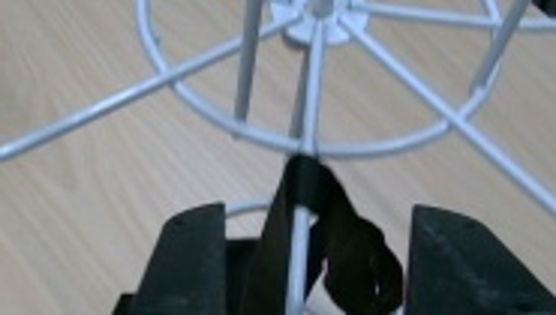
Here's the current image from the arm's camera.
Between the rack @ (x=317, y=7) and the surface at (x=476, y=244), the nearer to the camera turns out to be the surface at (x=476, y=244).
Between the surface at (x=28, y=202) and the surface at (x=380, y=58), the nearer to the camera turns out to be the surface at (x=380, y=58).
Between the surface at (x=353, y=163) and the surface at (x=428, y=292), the nearer to the camera turns out to be the surface at (x=428, y=292).
The distance between the lens and the surface at (x=40, y=52) is 43.8 centimetres.
In this image, the depth of the surface at (x=413, y=115) is roughly 43.4 centimetres.
distance from the rack @ (x=317, y=7) to the surface at (x=413, y=115) is roughly 26.2 centimetres
